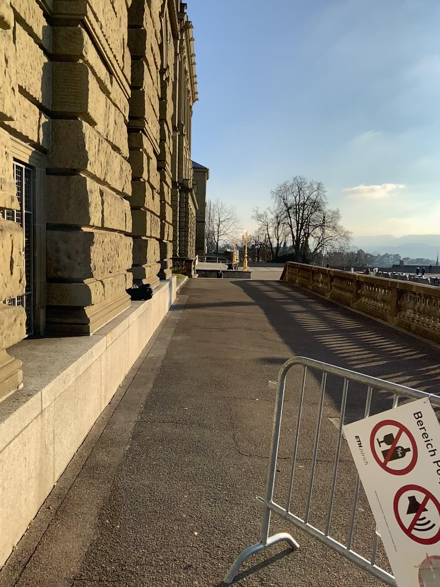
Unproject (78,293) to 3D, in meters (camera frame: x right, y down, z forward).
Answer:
(-1.35, 0.06, 4.65)

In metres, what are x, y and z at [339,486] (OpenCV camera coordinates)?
(0.82, 1.36, 3.31)

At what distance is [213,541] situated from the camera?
268 centimetres

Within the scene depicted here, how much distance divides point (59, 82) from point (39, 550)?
3767mm

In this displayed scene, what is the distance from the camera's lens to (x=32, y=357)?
3184 millimetres

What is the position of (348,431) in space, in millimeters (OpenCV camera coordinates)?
(568, 633, 2137)

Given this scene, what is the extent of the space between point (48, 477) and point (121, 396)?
6.55 ft

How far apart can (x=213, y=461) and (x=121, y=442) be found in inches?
30.1

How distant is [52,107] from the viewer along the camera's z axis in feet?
14.4

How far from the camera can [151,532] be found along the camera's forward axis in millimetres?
2729

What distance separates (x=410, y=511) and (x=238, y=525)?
1.25 m

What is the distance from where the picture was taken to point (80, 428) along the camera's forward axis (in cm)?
344

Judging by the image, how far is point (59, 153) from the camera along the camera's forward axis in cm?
451

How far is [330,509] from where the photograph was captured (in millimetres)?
3082

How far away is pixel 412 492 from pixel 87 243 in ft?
11.9

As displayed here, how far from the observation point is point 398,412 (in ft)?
6.46

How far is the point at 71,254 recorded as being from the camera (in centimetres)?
458

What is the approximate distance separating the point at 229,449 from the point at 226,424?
0.50m
